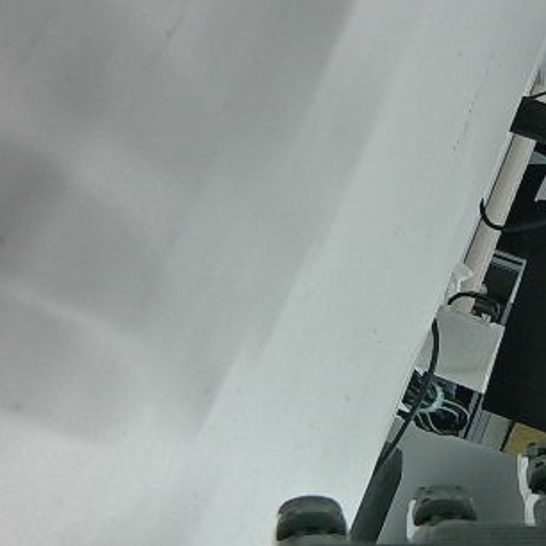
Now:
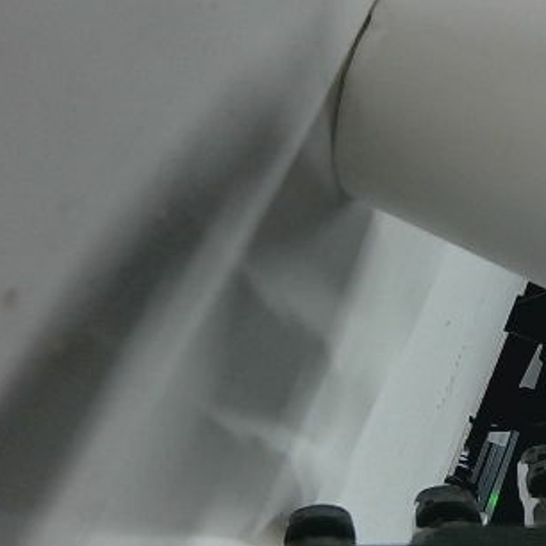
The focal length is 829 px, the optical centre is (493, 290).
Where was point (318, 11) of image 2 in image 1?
out of view
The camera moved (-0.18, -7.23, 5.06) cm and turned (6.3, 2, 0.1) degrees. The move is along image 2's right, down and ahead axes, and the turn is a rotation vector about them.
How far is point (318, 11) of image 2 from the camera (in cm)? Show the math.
Same point in image 1: out of view, so can't triangulate
Depth by eye ≈ 12.0 cm
